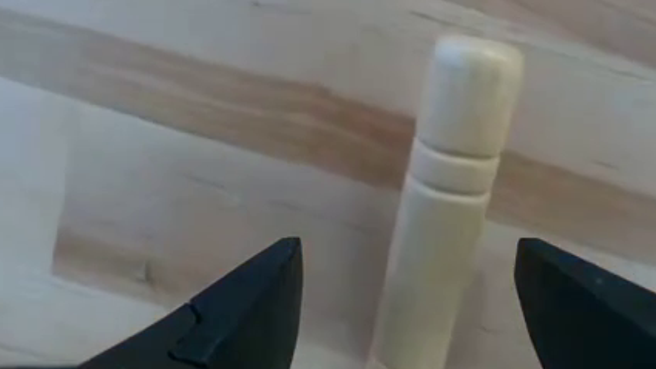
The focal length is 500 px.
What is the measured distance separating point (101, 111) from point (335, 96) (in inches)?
1.93

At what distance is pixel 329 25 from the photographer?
10.0 cm

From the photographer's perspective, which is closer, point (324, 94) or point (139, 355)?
point (139, 355)

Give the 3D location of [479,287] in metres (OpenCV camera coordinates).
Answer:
(0.035, 0.023, 0.112)

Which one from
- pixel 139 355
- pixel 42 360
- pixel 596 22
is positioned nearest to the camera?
pixel 139 355

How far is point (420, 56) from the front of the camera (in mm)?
100

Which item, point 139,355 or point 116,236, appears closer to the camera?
point 139,355

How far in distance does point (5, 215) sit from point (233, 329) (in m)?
0.07

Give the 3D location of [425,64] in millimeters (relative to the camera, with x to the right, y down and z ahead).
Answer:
(20, -25, 100)

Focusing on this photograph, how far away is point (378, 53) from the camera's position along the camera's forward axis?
0.10 m

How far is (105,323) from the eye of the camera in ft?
0.39

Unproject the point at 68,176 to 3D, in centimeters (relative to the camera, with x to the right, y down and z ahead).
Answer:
(-5.5, -0.2, 11.2)

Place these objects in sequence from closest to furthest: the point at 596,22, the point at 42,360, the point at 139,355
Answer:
the point at 139,355 → the point at 596,22 → the point at 42,360

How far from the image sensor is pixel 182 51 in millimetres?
103

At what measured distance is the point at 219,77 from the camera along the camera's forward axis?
104mm

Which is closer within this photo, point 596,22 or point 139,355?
point 139,355

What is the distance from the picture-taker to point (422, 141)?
0.302 ft

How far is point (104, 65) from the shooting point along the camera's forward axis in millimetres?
105

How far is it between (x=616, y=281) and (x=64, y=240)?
0.11 m

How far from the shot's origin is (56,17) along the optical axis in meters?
0.10

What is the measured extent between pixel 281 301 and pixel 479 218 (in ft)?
0.13

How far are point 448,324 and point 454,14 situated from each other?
6.3cm
